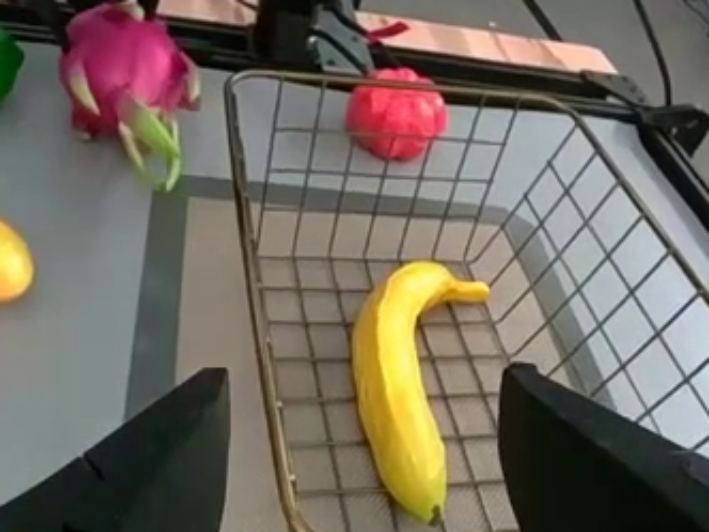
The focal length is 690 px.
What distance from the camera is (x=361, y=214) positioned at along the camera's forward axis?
0.526 metres

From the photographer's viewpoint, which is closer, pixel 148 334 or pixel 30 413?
pixel 30 413

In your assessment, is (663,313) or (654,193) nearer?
(663,313)

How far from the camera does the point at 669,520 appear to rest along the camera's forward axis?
2.55 inches

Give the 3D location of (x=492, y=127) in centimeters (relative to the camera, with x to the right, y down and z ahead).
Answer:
(12.7, -12.9, 66.2)

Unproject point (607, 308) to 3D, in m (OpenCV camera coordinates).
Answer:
(0.181, 0.031, 0.511)

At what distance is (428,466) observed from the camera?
34.1 cm

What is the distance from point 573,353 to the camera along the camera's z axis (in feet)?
1.503

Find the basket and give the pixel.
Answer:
[554, 227]

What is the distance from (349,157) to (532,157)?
0.178 m

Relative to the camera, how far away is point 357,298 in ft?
1.509

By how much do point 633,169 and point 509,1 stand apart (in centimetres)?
296.1

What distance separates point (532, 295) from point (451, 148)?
0.588ft

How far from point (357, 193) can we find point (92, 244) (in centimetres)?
20.4

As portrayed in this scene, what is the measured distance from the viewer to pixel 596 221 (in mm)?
588

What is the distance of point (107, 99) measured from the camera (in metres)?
0.475

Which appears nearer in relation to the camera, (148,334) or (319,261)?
(148,334)

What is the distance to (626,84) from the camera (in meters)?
0.768
